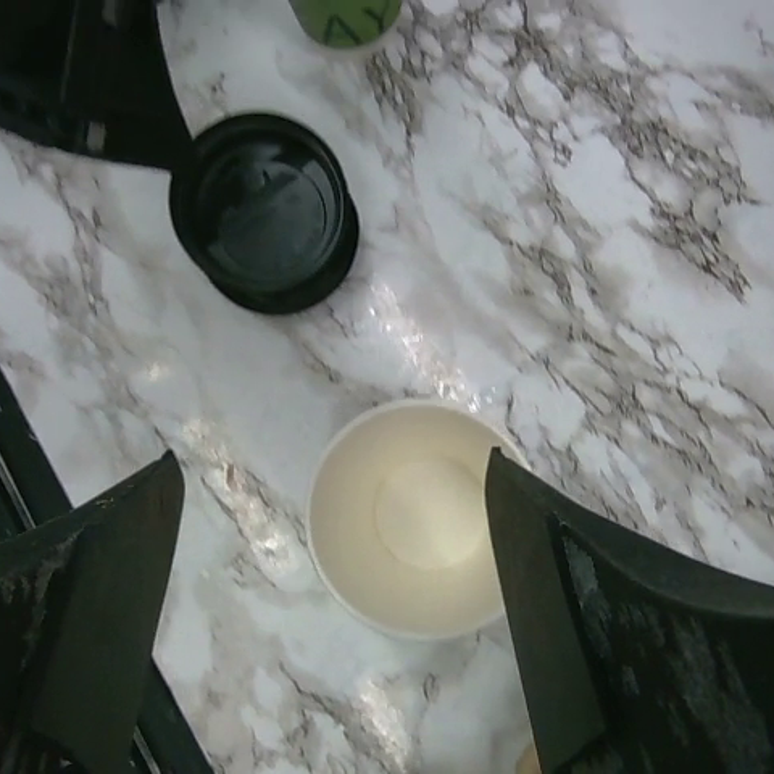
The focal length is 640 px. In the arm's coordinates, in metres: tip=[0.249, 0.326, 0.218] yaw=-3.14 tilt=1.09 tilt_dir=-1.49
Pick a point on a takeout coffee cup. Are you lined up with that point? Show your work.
Takeout coffee cup: at (397, 528)
Spot straight below the gripper: (399, 504)
Gap right in the image ~ -0.001 m
Gap up in the image ~ -0.013 m
Image right, in the arm's axes = (cos(yaw), sin(yaw)) = (cos(-3.14), sin(-3.14)) = (-1.000, -0.002)
Image up, in the arm's axes = (-sin(yaw), cos(yaw)) = (0.002, -1.000)
Move = gap right * image right + gap up * image up = -0.001 * (-1.000, -0.002) + (-0.013) * (0.002, -1.000) = (0.001, 0.013) m
Goal = tip + move = (0.249, 0.326) + (0.001, 0.013) = (0.250, 0.339) m
Length of the move = sqrt(0.001**2 + 0.013**2) = 0.013 m
Lined up (within 0.02 m)? 0.013 < 0.02, so yes
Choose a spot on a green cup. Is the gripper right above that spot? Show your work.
Green cup: at (337, 23)
Spot straight below the gripper: (399, 504)
Gap right in the image ~ -0.025 m
Gap up in the image ~ 0.266 m
Image right, in the arm's axes = (cos(yaw), sin(yaw)) = (cos(-3.14), sin(-3.14)) = (-1.000, -0.002)
Image up, in the arm's axes = (-sin(yaw), cos(yaw)) = (0.002, -1.000)
Move = gap right * image right + gap up * image up = -0.025 * (-1.000, -0.002) + 0.266 * (0.002, -1.000) = (0.026, -0.266) m
Goal = tip + move = (0.249, 0.326) + (0.026, -0.266) = (0.275, 0.060) m
Length of the move = sqrt(0.026**2 + (-0.266)**2) = 0.267 m
Lined up (within 0.02 m)? 0.267 >= 0.02, so no
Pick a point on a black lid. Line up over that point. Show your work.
Black lid: at (262, 213)
Spot straight below the gripper: (399, 504)
Gap right in the image ~ -0.070 m
Gap up in the image ~ 0.157 m
Image right, in the arm's axes = (cos(yaw), sin(yaw)) = (cos(-3.14), sin(-3.14)) = (-1.000, -0.002)
Image up, in the arm's axes = (-sin(yaw), cos(yaw)) = (0.002, -1.000)
Move = gap right * image right + gap up * image up = -0.070 * (-1.000, -0.002) + 0.157 * (0.002, -1.000) = (0.070, -0.157) m
Goal = tip + move = (0.249, 0.326) + (0.070, -0.157) = (0.319, 0.169) m
Length of the move = sqrt(0.070**2 + (-0.157)**2) = 0.172 m
Lined up before the move (within 0.02 m)? 0.172 >= 0.02, so no
